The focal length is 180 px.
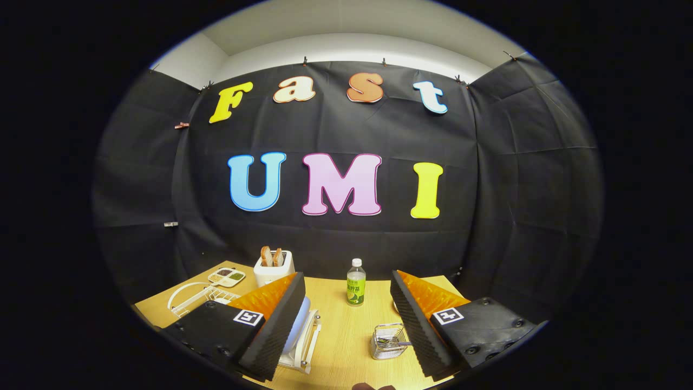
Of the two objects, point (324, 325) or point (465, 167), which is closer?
point (324, 325)

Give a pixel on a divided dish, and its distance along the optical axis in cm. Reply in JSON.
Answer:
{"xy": [227, 277], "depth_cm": 56.0}

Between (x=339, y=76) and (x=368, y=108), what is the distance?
29.6 centimetres

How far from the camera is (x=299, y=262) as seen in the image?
0.761m

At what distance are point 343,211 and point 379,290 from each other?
0.405 metres

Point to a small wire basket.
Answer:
(387, 342)

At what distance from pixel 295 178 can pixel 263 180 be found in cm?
16.1

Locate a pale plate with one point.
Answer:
(299, 325)

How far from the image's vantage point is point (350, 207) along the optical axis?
758 mm

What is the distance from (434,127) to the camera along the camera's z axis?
0.765m

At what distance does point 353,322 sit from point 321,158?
72.2 cm

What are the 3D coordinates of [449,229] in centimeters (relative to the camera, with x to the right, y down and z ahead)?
(50.1, 16.2, 80.3)

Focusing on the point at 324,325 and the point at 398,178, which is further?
the point at 398,178

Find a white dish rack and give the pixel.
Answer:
(303,346)

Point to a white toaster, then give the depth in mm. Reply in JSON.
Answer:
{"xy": [272, 269], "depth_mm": 470}

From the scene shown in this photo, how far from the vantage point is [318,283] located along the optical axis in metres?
0.654

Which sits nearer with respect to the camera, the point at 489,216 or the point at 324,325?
the point at 324,325

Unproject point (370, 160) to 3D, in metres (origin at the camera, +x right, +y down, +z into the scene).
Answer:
(0.081, -0.209, 0.754)

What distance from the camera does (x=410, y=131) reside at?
2.497 ft

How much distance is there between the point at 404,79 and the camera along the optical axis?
2.409ft

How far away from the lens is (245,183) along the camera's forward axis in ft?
2.401

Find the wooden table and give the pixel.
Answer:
[335, 346]

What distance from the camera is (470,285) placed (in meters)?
0.756
